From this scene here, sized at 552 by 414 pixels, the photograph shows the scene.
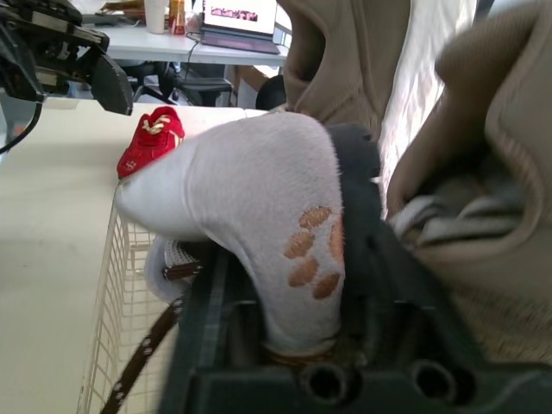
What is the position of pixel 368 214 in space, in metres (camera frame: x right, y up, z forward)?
(0.019, -0.001, 0.071)

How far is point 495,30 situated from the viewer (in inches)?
2.68

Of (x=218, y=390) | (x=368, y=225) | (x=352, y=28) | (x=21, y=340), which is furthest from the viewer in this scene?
(x=21, y=340)

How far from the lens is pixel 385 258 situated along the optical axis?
0.070 metres

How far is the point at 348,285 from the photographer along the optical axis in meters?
0.065

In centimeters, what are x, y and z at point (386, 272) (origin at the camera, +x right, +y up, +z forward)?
(2.2, -1.3, 6.7)

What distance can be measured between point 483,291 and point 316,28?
20.5 cm

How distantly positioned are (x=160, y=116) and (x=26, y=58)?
361mm

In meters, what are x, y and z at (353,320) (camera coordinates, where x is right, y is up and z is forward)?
(0.015, -0.021, 0.065)

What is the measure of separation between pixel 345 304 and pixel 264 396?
0.024 meters

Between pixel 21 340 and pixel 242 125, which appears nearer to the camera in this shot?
pixel 242 125

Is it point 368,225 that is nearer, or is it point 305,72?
point 368,225

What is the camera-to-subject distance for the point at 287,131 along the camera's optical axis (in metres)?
0.061

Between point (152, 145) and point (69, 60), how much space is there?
25.9 centimetres

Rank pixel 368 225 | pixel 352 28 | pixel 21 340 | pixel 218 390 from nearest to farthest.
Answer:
pixel 218 390 < pixel 368 225 < pixel 352 28 < pixel 21 340

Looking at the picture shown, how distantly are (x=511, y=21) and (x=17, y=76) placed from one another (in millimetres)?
214

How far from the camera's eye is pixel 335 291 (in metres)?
0.062

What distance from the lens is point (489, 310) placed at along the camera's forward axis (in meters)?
0.072

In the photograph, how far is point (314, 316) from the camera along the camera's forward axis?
0.063 metres

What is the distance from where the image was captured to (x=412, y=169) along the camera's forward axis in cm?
11.5

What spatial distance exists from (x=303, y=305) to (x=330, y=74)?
0.178 meters

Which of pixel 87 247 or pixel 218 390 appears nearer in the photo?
pixel 218 390

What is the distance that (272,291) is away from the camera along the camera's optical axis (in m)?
0.060
